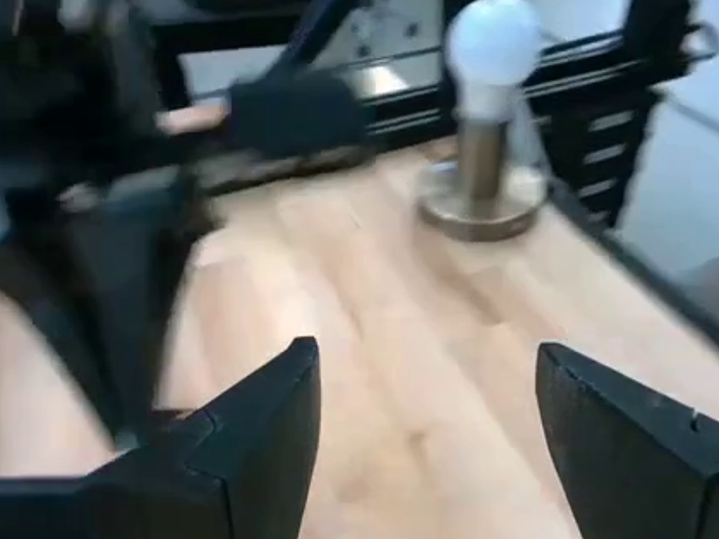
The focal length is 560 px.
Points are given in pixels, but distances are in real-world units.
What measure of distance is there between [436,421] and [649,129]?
464 millimetres

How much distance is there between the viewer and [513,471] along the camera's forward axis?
0.27 meters

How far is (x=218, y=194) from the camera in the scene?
0.46 meters

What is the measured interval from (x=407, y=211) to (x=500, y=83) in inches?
4.85

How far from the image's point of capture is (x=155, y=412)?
185 millimetres

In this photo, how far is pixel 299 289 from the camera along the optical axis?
1.231 feet

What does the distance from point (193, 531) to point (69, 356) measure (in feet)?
0.48

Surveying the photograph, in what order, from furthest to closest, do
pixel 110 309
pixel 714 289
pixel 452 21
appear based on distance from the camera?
pixel 714 289 > pixel 452 21 > pixel 110 309

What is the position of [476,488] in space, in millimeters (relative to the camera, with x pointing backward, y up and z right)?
(-263, -105, 56)

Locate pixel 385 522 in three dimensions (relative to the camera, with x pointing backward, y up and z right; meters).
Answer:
(-0.255, -0.117, 0.012)

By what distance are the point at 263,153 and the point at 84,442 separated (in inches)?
8.70

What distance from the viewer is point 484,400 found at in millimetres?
299

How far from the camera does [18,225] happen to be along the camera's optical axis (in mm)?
164

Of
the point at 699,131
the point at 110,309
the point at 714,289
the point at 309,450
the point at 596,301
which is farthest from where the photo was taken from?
the point at 699,131

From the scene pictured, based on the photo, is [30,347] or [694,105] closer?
[30,347]

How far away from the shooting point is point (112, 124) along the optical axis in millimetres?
161

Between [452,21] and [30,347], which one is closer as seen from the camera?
[30,347]

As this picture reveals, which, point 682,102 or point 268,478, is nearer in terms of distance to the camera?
point 268,478

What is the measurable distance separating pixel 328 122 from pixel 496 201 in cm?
26.8

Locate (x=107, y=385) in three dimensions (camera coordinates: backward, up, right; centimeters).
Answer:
(-18.1, -3.7, -8.1)

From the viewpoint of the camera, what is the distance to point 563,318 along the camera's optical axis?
337 millimetres

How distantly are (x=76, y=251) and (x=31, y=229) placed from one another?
14mm

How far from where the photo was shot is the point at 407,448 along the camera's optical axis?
0.925ft
